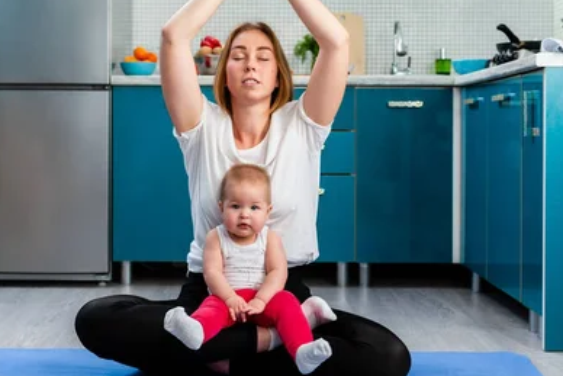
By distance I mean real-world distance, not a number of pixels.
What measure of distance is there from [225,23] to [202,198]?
7.75 feet

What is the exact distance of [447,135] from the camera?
386 cm

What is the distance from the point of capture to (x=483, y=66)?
388cm

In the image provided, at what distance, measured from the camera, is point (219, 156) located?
2.22m

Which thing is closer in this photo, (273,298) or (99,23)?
(273,298)

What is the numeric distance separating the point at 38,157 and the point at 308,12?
80.3 inches

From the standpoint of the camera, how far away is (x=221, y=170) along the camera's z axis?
7.29ft

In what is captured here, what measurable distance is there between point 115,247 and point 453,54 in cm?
193

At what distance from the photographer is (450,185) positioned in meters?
3.88

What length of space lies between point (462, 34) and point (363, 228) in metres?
1.22

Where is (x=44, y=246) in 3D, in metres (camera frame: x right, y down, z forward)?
(-1.01, 0.25, 3.77)

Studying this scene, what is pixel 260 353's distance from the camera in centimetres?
214

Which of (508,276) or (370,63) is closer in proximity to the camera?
(508,276)

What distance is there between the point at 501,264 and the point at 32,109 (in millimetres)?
2006

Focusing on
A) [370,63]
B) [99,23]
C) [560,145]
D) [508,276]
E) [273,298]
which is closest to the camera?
[273,298]

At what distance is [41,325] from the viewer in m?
2.92

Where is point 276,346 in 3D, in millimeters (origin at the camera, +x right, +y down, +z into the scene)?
(-13, 376, 2139)

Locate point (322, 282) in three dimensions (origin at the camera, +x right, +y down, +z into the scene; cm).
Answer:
(18, 42, 403)

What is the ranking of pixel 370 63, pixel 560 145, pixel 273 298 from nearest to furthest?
pixel 273 298, pixel 560 145, pixel 370 63

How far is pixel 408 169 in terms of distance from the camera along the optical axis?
387 centimetres

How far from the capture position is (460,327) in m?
3.03

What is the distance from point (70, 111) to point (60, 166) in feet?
0.79

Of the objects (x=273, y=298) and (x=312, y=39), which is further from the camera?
(x=312, y=39)
